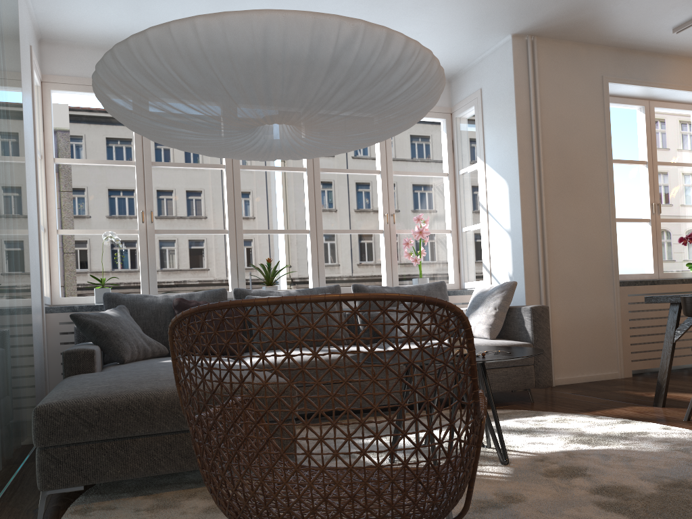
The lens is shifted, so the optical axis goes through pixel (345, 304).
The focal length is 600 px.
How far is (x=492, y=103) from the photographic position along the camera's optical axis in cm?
500

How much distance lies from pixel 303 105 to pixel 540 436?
6.35 feet

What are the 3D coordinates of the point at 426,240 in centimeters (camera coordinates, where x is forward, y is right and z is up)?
(523, 70, 56)

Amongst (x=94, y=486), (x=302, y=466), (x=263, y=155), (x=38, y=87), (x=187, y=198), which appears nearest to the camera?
(x=302, y=466)

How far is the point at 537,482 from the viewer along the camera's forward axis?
7.28ft

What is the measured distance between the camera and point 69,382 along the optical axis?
8.56 feet

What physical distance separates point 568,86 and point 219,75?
378cm

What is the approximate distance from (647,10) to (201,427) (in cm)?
470

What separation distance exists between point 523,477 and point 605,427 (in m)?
1.04

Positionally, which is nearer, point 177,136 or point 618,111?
point 177,136

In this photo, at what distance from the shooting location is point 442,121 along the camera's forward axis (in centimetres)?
3373

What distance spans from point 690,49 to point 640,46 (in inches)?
19.9

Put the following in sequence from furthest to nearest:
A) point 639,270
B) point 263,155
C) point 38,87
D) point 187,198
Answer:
point 187,198, point 639,270, point 38,87, point 263,155

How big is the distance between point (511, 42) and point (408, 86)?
2945 mm

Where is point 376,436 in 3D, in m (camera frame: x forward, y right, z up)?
(1.18, 0.06, -0.26)

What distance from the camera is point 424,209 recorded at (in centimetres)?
5424

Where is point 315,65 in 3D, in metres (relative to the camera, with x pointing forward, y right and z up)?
(2.02, -0.10, 0.81)

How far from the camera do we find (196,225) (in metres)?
58.1

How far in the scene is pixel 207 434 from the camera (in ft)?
4.26

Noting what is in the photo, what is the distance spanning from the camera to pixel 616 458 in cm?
249

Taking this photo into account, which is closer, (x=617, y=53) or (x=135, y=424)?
(x=135, y=424)

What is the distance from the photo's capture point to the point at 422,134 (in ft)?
178

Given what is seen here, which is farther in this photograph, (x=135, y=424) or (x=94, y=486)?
(x=94, y=486)
